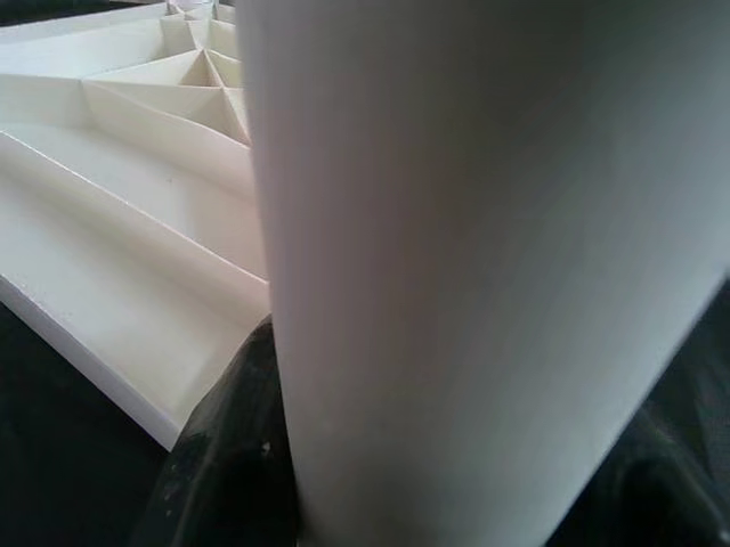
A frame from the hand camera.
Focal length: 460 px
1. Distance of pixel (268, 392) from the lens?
Close to 6.2 cm.
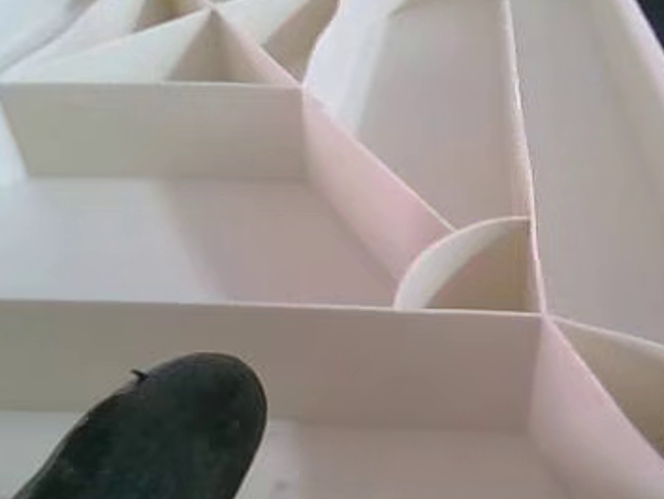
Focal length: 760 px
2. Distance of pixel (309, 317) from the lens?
Close to 13.3 cm.
